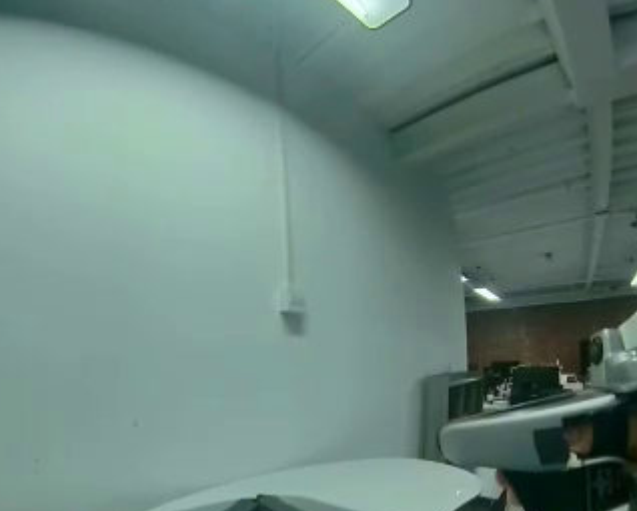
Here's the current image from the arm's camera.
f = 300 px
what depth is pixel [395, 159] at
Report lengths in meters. Its depth is about 2.137m.
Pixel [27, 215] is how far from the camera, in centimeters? 53.3cm, roughly.
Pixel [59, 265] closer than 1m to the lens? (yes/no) yes
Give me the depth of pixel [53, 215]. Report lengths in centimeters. It's roughly 58.1cm from the lens.
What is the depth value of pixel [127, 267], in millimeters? 684mm or so.
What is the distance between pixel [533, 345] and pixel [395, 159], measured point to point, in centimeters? Close to 565.7cm.
